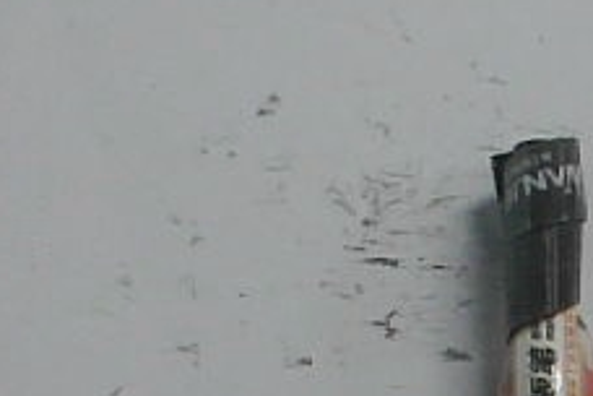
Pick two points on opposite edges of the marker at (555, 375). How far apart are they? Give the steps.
Real size ≈ 1.7 cm
Opposite edges: (511, 379), (584, 374)
Apparent size = √((584 − 511)² + (379 − 374)²) = 73 px
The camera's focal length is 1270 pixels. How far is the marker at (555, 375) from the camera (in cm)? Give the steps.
Depth = focal length × real size ÷ apparent size = 1270 × 1.7 ÷ 73 = 29.6 cm
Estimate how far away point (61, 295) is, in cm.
33.1
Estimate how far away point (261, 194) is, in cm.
33.2
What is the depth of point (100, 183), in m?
0.33
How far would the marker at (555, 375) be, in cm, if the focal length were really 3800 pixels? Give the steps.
Depth = focal length × real size ÷ apparent size = 3800 × 1.7 ÷ 73 = 88.5 cm
